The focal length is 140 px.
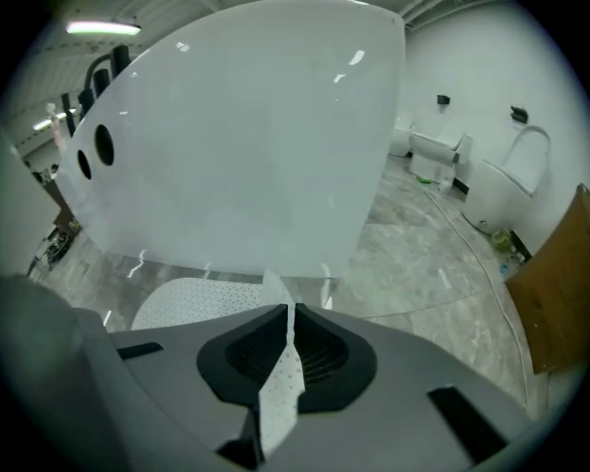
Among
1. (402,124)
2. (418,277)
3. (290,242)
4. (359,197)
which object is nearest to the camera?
(359,197)

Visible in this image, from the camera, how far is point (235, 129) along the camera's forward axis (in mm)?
167

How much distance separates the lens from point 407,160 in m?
1.647

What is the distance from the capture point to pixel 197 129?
161 millimetres

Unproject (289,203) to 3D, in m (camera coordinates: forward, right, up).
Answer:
(0.257, -0.010, 0.060)

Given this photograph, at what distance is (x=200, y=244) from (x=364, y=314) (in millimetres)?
480

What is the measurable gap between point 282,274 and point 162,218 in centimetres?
37.1

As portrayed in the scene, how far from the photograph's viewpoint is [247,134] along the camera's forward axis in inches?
6.81

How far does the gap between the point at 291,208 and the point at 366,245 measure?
36.7 centimetres

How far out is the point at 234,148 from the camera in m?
0.187

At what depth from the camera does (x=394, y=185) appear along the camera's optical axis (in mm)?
893

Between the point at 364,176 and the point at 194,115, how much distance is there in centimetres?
28.2

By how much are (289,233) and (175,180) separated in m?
0.260

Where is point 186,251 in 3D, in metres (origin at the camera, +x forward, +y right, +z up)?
(0.385, -0.342, -0.050)

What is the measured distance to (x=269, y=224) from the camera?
29.5cm

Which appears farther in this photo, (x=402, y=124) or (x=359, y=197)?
(x=402, y=124)

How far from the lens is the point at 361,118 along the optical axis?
0.150m

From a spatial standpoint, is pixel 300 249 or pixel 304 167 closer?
pixel 304 167

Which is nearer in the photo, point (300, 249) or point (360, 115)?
point (360, 115)

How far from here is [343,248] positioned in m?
0.339

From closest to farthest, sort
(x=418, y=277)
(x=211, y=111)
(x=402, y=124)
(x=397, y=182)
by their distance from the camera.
(x=211, y=111)
(x=418, y=277)
(x=397, y=182)
(x=402, y=124)

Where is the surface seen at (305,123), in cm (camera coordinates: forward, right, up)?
(16.3, 1.4, 15.1)

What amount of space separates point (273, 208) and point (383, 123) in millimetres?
227
